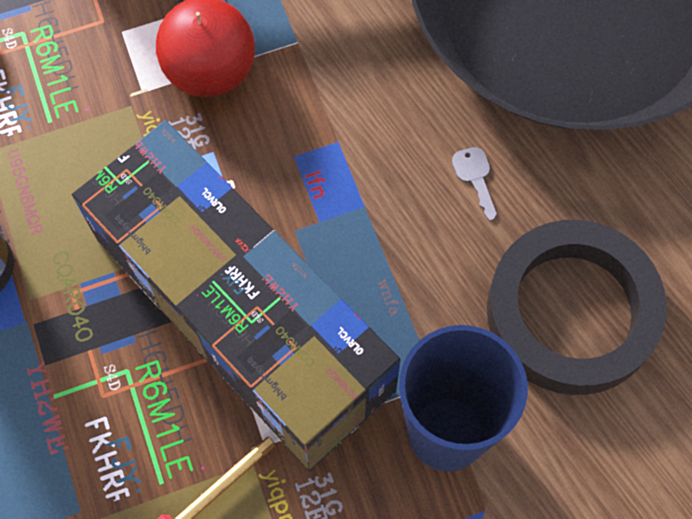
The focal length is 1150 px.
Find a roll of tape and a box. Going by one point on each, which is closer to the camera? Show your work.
Roll of tape: pixel (603, 254), depth ≈ 73.5 cm
Box: pixel (240, 294), depth ≈ 66.5 cm
Compare the depths: 66.5 < 73.5
Closer: box
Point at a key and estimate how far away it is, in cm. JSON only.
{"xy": [475, 176], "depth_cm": 77.3}
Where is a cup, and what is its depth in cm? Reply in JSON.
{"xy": [460, 394], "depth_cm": 70.5}
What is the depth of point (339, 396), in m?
0.64
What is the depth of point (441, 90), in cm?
80.0
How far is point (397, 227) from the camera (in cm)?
76.3
